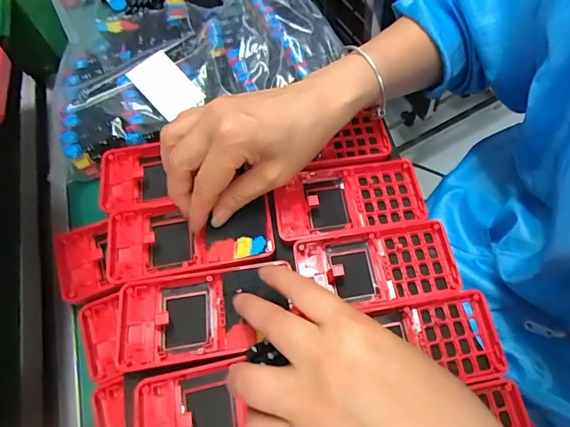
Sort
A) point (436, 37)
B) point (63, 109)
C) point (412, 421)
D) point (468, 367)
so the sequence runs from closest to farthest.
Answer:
point (412, 421) < point (468, 367) < point (436, 37) < point (63, 109)

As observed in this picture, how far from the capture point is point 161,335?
0.32m

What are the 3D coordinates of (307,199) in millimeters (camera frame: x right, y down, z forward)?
(20, -12, 338)

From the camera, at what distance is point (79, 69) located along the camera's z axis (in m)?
0.46

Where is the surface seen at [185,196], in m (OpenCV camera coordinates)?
(-0.073, -0.013, 0.331)

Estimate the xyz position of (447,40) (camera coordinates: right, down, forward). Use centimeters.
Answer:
(14.6, -15.6, 35.4)

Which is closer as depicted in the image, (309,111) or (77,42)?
(309,111)

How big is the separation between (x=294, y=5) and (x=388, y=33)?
145 millimetres

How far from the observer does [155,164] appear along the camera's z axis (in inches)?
15.53

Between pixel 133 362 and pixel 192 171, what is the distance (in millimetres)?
137

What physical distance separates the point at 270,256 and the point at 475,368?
169 millimetres

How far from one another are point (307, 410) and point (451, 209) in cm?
28.0

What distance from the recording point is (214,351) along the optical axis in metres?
0.30

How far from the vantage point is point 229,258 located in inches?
13.00

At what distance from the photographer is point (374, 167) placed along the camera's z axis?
0.36 m

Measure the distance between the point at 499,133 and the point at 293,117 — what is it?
310mm

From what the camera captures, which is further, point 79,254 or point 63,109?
point 63,109

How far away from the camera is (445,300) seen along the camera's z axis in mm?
301

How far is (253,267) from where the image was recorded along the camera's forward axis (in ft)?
1.06

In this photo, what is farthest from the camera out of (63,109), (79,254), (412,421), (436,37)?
(63,109)

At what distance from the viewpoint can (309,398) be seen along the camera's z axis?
205 millimetres

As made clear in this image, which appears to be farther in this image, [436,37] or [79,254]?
[79,254]

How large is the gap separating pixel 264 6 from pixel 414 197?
0.28 metres
